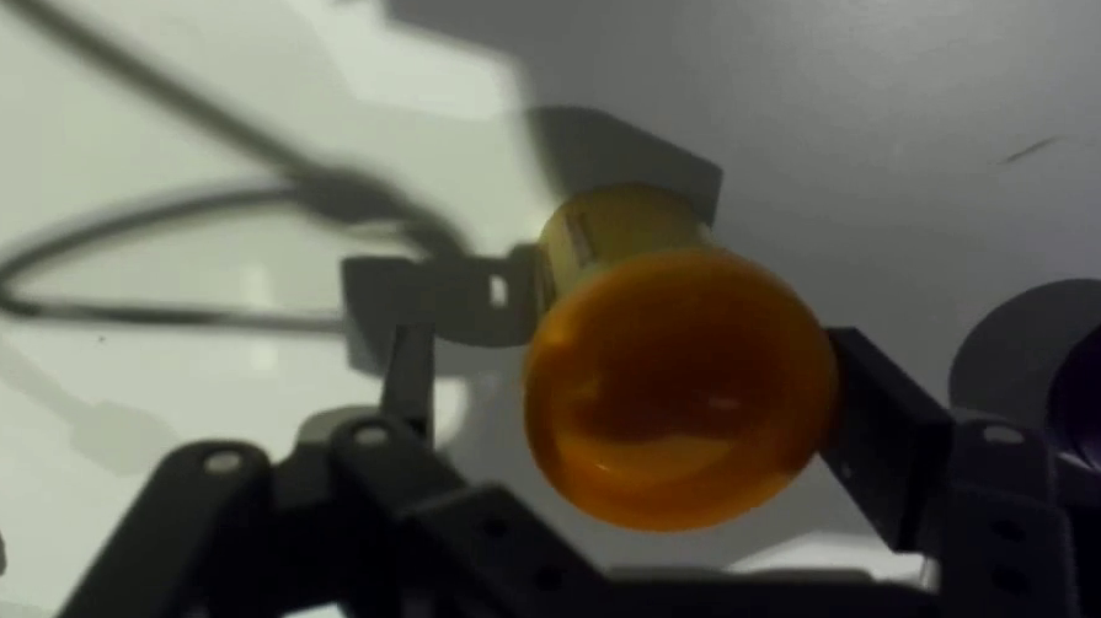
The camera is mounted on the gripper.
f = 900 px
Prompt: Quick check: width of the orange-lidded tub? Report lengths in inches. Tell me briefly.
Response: In reality, the orange-lidded tub is 1.9 inches wide.

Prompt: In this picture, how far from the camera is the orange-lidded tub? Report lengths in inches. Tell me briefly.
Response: Looking through the camera, the orange-lidded tub is about 5.8 inches away.

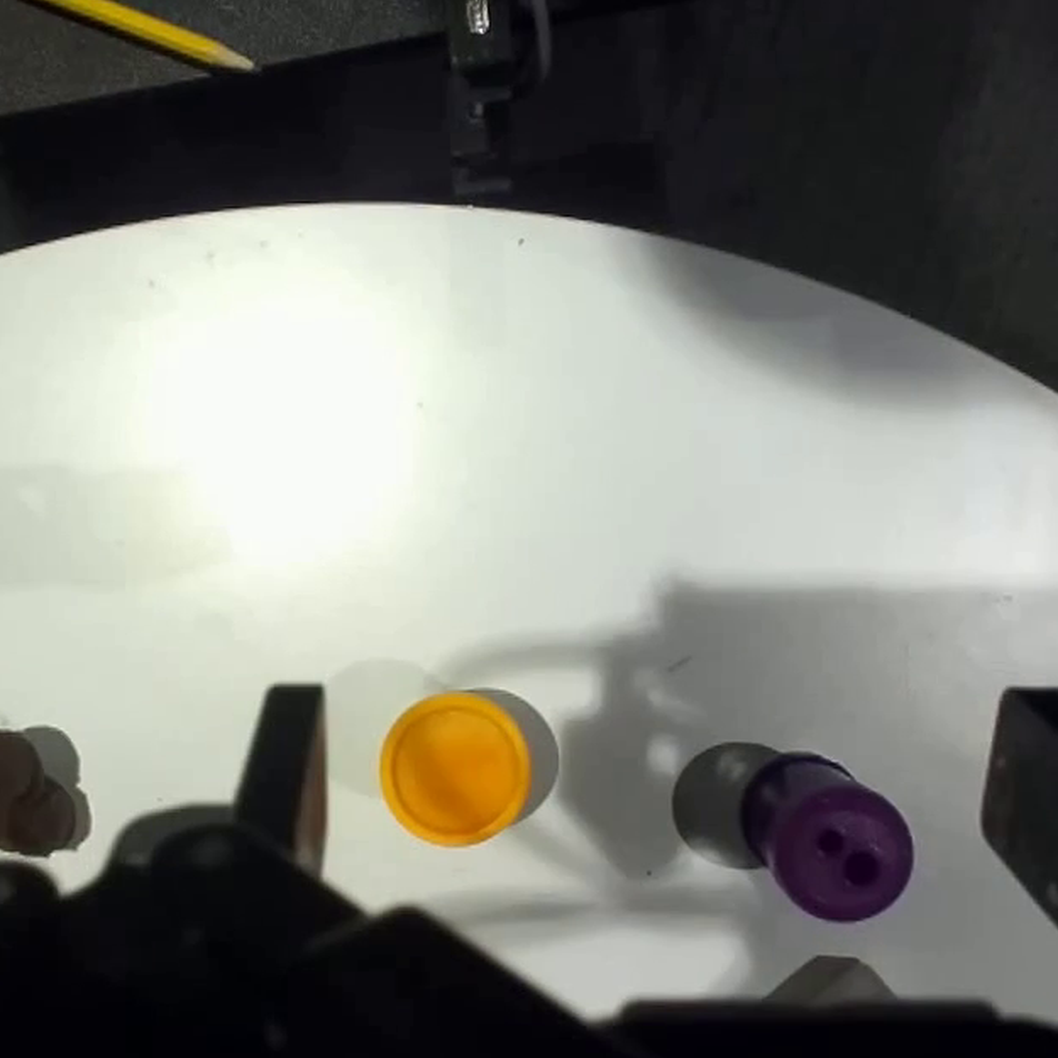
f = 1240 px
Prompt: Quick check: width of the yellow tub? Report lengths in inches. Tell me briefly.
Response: In reality, the yellow tub is 1.9 inches wide.

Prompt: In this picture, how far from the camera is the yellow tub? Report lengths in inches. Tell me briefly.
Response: Looking through the camera, the yellow tub is about 15.9 inches away.

